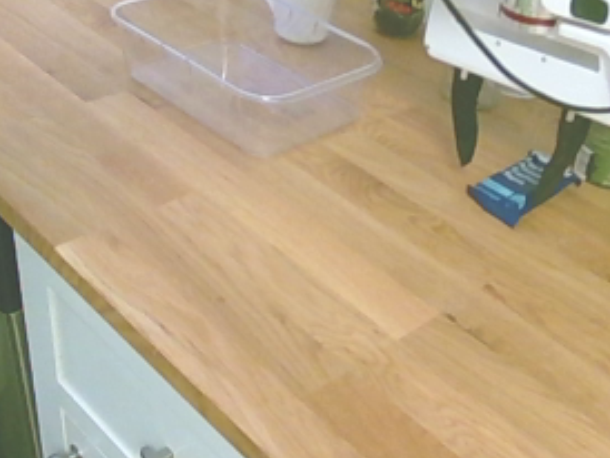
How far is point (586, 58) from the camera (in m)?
0.68
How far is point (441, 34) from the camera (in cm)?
76.8
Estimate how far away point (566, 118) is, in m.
0.72
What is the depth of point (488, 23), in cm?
73.2
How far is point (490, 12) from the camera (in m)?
0.72
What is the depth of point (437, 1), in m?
0.76
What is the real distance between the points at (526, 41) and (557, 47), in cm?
2.9
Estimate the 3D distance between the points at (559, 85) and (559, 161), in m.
0.07
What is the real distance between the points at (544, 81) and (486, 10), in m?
0.08
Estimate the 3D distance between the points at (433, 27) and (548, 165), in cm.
16.0
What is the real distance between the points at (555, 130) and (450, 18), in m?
0.13
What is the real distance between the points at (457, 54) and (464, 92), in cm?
3.7
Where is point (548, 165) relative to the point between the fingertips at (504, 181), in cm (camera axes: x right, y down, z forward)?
2.6, -0.9, -5.5
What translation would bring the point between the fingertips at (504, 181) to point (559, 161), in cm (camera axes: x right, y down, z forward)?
3.3, -1.2, -6.5
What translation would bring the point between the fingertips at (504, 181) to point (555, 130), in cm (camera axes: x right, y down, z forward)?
2.6, -3.7, -7.4
